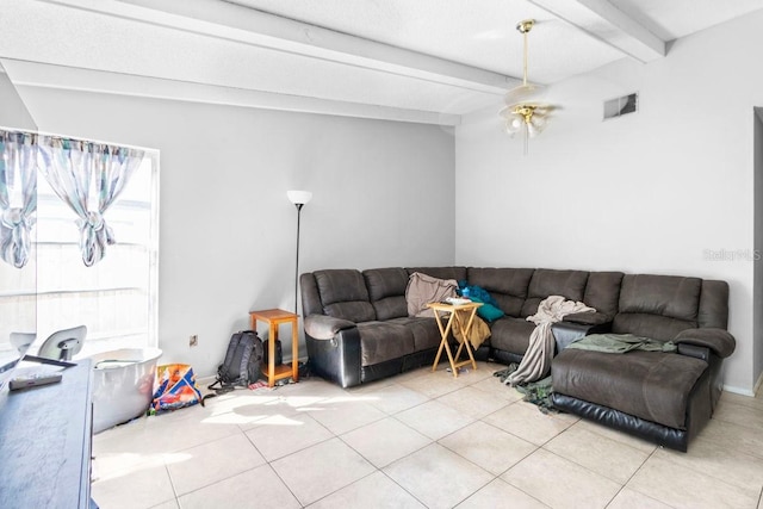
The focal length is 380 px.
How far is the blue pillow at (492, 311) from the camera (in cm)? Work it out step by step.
Edges: (480, 304), (500, 319)
Physical size ≈ 26.3 cm
Size in pixels = √((500 − 480)² + (319 − 304)²) = 25 px
Distance = focal length × physical size / size in pixels = 380 × 26.3 / 25 = 399.8 cm
